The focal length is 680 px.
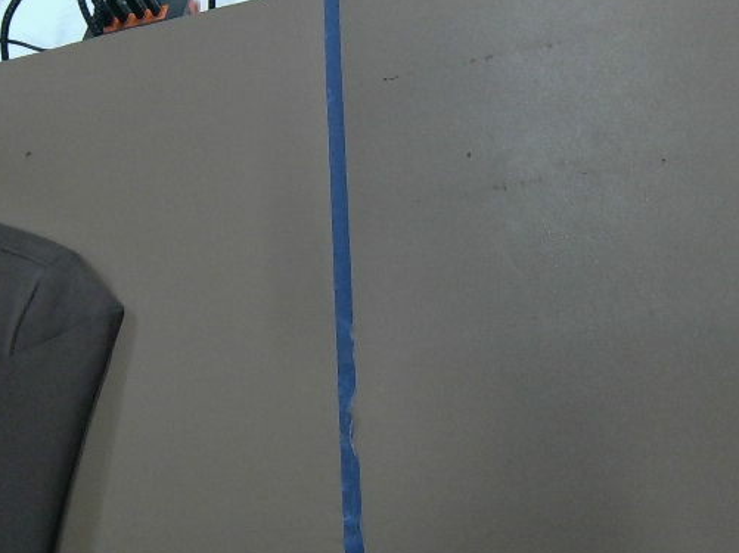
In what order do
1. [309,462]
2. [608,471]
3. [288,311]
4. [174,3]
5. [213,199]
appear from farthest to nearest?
[174,3] → [213,199] → [288,311] → [309,462] → [608,471]

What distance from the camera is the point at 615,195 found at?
13.72 inches

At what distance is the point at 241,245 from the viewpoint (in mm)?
401

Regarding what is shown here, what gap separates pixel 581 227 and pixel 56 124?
1.137 feet

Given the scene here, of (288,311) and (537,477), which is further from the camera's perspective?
(288,311)

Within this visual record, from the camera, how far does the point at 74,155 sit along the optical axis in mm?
453

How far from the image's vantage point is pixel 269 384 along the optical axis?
373 mm

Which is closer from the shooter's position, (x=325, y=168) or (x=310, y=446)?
(x=310, y=446)

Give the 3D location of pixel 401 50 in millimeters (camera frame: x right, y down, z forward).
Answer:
(19, -134, 406)

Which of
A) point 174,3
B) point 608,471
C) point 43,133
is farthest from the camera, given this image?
point 174,3

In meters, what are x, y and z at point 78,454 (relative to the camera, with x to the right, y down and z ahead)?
(-0.166, 0.102, 0.393)

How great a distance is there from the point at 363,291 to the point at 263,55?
0.562ft

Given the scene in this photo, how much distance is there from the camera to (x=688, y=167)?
343 millimetres

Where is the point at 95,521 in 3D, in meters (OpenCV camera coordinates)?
(-0.152, 0.136, 0.379)

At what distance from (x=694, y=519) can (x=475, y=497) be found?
9.8 centimetres

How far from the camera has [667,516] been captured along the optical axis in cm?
30.3

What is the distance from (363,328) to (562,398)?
0.357 feet

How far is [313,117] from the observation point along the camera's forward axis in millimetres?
411

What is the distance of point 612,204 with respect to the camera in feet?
1.141

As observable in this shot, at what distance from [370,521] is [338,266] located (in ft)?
0.446

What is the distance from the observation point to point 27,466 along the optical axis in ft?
1.288

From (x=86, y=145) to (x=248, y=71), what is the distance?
0.390 feet

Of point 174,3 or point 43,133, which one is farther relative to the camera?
point 174,3
